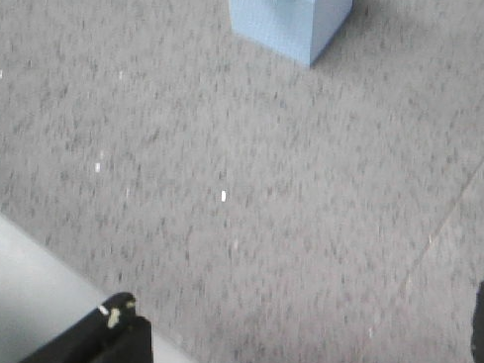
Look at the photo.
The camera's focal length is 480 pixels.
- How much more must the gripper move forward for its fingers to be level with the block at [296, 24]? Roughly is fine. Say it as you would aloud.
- two hundred two millimetres
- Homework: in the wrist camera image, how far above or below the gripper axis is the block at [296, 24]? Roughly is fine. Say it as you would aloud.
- sixty-three millimetres up
